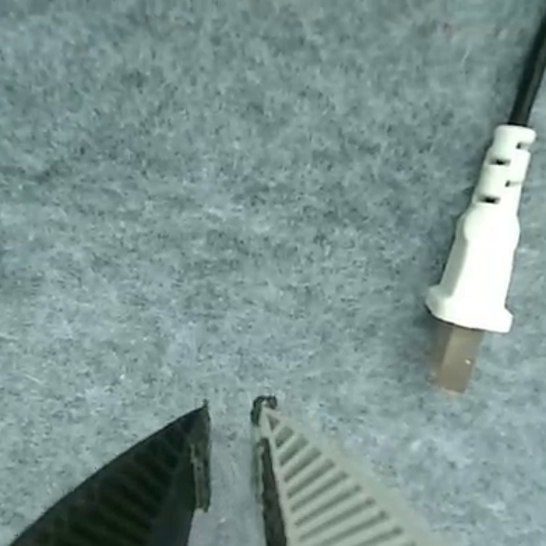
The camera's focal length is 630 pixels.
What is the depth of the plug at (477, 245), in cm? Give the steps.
Actual size ≈ 4.8 cm
Opposite edges: (459, 391), (490, 145)
Size in the image = √((490 − 459)² + (391 − 145)²) = 248 px
Distance from the camera = focal length × actual size / size in the image = 630 × 4.8 / 248 = 12.2 cm
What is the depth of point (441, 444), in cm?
15.5
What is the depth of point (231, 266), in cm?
14.1
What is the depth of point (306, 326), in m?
0.145
